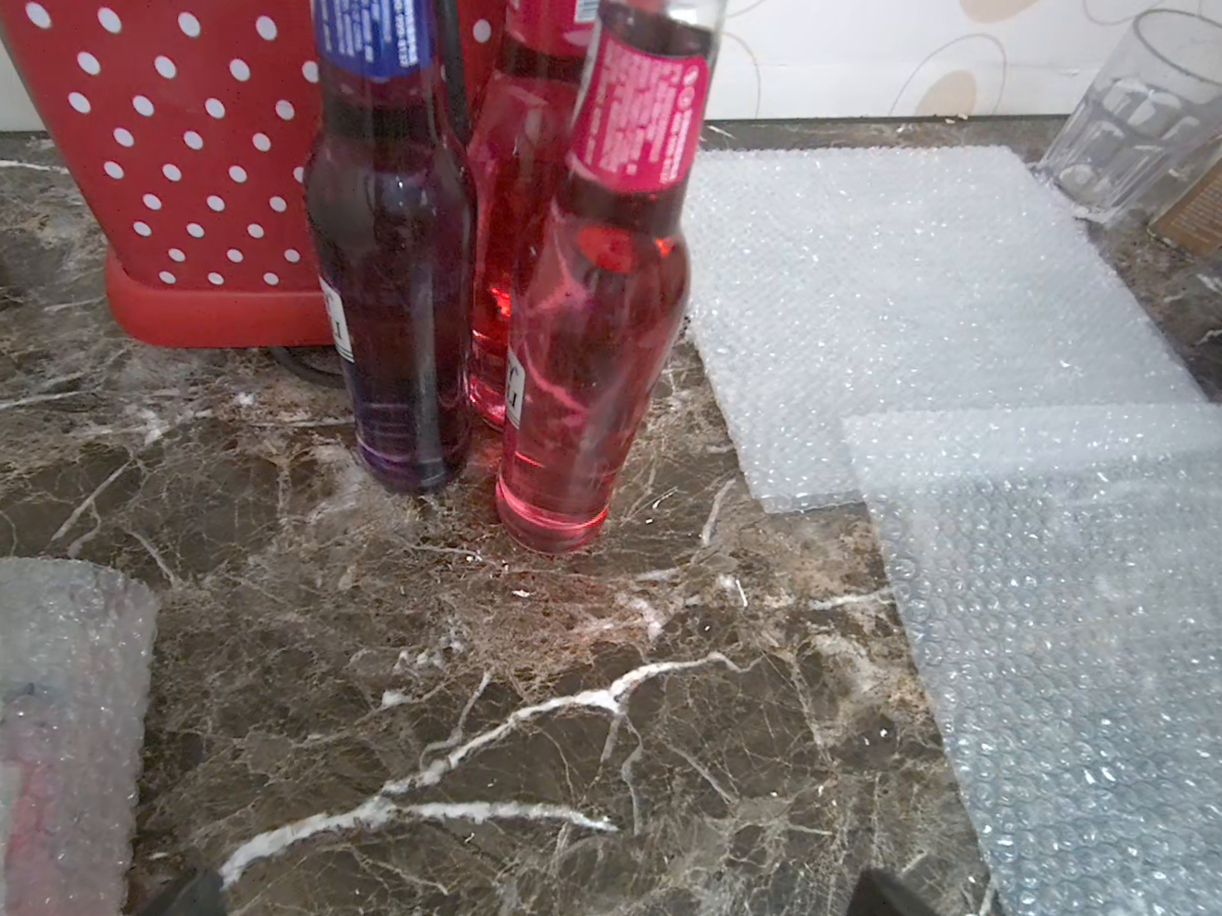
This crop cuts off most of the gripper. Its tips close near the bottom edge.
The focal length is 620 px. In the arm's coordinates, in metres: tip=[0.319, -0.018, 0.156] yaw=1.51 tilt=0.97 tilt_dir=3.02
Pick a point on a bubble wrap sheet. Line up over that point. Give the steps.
Bubble wrap sheet: at (1170, 621)
Spot straight below the gripper: (500, 908)
Offset right in the image ≈ 0.329 m
Offset up in the image ≈ 0.116 m
Image right, in the arm's axes = (cos(yaw), sin(yaw)) = (cos(1.51), sin(1.51)) = (0.061, 0.998)
Image up, in the arm's axes = (-sin(yaw), cos(yaw)) = (-0.998, 0.061)
Move = offset right × image right + offset up × image up = 0.329 × (0.061, 0.998) + 0.116 × (-0.998, 0.061) = (-0.096, 0.335) m
Goal = tip + move = (0.319, -0.018) + (-0.096, 0.335) = (0.223, 0.317) m
Length of the move = √((-0.096)² + 0.335²) = 0.348 m
Lined up to begin with (within 0.02 m)? 0.348 ≥ 0.02, so no
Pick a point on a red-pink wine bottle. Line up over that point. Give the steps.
Red-pink wine bottle: at (535, 84)
Spot straight below the gripper: (500, 908)
Offset right in the image ≈ 0.000 m
Offset up in the image ≈ 0.207 m
Image right, in the arm's axes = (cos(yaw), sin(yaw)) = (cos(1.51), sin(1.51)) = (0.061, 0.998)
Image up, in the arm's axes = (-sin(yaw), cos(yaw)) = (-0.998, 0.061)
Move = offset right × image right + offset up × image up = 0.000 × (0.061, 0.998) + 0.207 × (-0.998, 0.061) = (-0.207, 0.013) m
Goal = tip + move = (0.319, -0.018) + (-0.207, 0.013) = (0.112, -0.005) m
Length of the move = √((-0.207)² + 0.013²) = 0.207 m
Lined up to begin with (within 0.02 m)? 0.207 ≥ 0.02, so no
